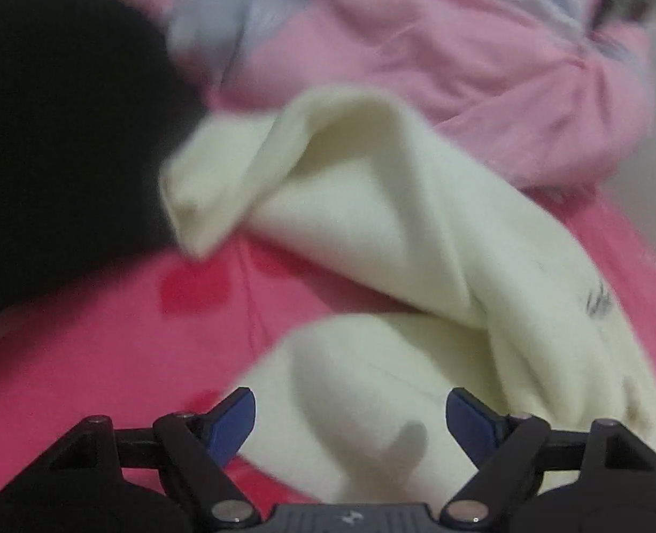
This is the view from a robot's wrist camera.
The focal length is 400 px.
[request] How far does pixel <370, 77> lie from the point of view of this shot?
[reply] Approx. 38.0 cm
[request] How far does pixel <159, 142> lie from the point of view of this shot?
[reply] Approx. 23.1 cm
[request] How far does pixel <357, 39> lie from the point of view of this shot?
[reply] Approx. 39.4 cm
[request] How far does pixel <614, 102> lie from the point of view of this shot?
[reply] Approx. 36.8 cm
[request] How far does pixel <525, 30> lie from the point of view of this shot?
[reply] Approx. 38.3 cm
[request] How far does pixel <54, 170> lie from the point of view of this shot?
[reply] Approx. 16.2 cm
